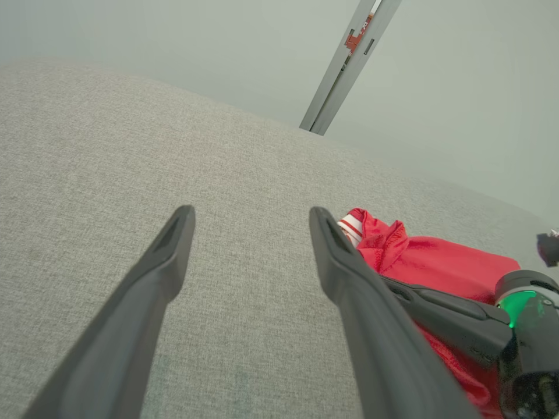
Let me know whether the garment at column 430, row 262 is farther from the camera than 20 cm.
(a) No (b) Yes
(b)
